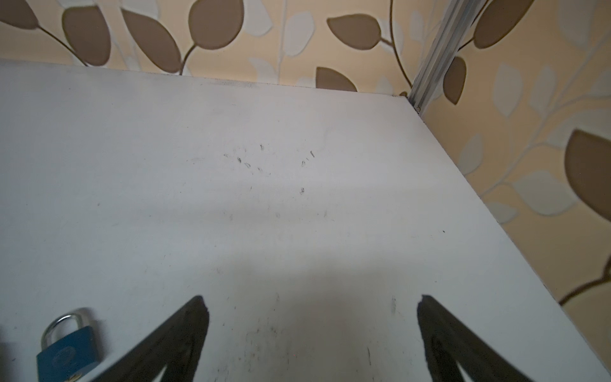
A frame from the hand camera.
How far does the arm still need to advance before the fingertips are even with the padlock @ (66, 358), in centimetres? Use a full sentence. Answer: Counting only the direction the gripper points, the padlock @ (66, 358) is ahead of the jaw tips by 1.3 cm.
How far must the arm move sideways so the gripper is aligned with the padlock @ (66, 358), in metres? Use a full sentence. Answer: I need to move sideways to line up with the padlock @ (66, 358), and the move is 0.151 m to the left.
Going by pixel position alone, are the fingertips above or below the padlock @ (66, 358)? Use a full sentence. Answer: In the photo, the fingertips are above the padlock @ (66, 358).
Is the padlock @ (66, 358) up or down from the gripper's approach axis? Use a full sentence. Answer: To aim directly at the padlock @ (66, 358), the end effector must shift, in its own frame, down.
